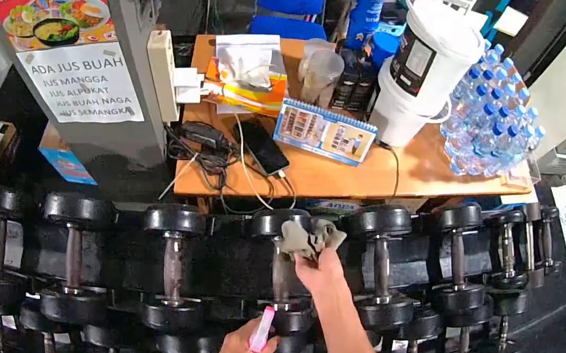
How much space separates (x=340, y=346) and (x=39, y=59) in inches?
26.96

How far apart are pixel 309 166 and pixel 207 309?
0.429m

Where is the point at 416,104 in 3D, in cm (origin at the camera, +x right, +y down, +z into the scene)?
(32.7, -17.0, 73.8)

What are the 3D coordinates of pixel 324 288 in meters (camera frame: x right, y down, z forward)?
(0.065, 0.169, 0.476)

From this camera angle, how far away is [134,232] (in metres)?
0.640

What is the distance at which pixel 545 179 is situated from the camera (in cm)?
184.2

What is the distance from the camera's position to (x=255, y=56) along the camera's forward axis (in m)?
0.858

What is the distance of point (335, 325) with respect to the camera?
44.8 cm

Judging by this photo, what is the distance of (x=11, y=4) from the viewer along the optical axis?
313mm

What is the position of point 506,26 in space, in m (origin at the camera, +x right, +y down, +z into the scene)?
(1.779, -1.120, 1.921)

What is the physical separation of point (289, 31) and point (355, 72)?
1.056m

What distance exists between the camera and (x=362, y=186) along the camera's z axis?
840 mm

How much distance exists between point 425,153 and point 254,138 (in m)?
0.534

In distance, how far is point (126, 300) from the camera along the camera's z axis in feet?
2.029

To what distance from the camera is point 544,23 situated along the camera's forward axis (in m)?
1.853

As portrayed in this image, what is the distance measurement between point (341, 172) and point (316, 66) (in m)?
0.288

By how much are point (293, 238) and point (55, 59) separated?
1.705 ft

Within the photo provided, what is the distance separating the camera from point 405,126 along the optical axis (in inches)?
32.66
